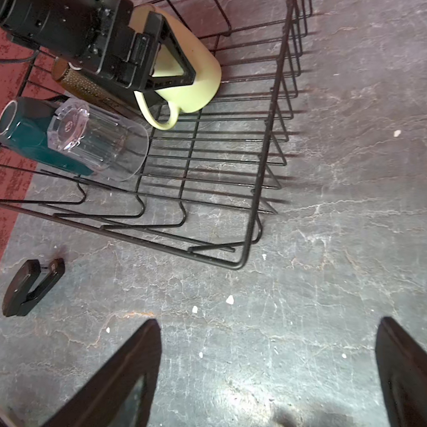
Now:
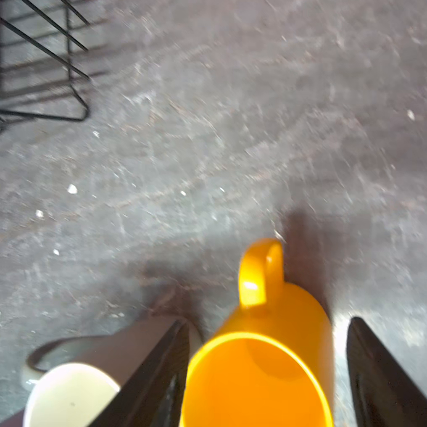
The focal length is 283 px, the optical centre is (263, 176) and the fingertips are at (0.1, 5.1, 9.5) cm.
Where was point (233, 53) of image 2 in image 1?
[426, 228]
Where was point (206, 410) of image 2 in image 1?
out of view
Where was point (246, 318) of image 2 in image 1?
out of view
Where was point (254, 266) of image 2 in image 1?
out of view
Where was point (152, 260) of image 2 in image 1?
[295, 414]
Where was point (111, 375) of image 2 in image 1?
out of view
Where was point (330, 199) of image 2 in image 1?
out of view
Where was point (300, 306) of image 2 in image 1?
out of view
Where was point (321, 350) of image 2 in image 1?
out of view
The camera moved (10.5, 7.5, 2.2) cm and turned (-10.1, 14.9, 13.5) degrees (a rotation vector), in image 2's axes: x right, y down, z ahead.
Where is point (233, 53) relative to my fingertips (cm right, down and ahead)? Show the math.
Match in image 1: (426, 228)
Lens distortion: small
Corrected for the turn = (426, 228) rotated by (10.1, -14.9, -13.5) degrees = (340, 148)
Parallax in x = 340 - 233 = 107 px
Pixels from centre = 340 - 263 = 77 px
Depth = (focal length × move right - pixels from centre × move ahead) / parallax = (283 × 10.5 - 77 × 2.2) / 107 = (2971.5 - 169.4) / 107 = 2802.1 / 107 = 26.2 cm
Right of the camera ≈ -2.9 cm
Down from the camera ≈ -10.6 cm
From the fingertips = (right, down, depth) - fingertips = (-2.9, -10.6, 26.2) - (0.1, 5.1, 9.5) = (-3.0, -15.7, 16.7) cm
If I closed now, would that point be between the fingertips? no
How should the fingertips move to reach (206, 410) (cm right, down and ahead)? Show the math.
Match in image 1: out of view, so can't triangulate
Estimated depth ≈ 16.7 cm
Right of the camera ≈ -3.4 cm
Down from the camera ≈ 12.9 cm
From the fingertips = (right, down, depth) - fingertips = (-3.4, 12.9, 16.7) - (0.1, 5.1, 9.5) = (-3.5, 7.8, 7.2) cm
If I closed now, would that point be between the fingertips? no
